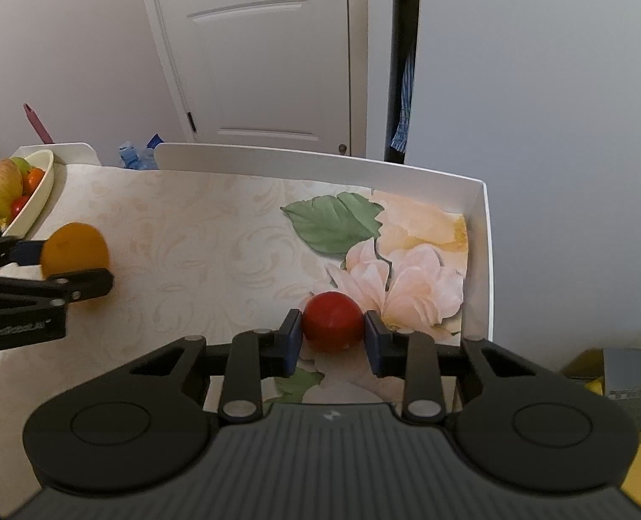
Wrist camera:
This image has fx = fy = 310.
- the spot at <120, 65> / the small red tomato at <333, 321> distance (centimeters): 130.1
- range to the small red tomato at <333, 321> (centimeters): 13.6
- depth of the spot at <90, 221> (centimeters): 24.1
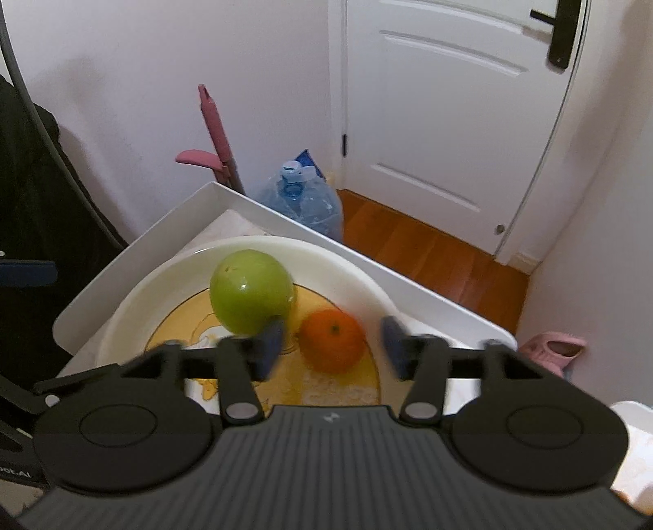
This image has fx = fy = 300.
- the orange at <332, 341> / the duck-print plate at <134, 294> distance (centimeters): 14.0
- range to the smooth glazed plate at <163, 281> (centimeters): 19.4
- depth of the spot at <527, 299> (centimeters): 100.3
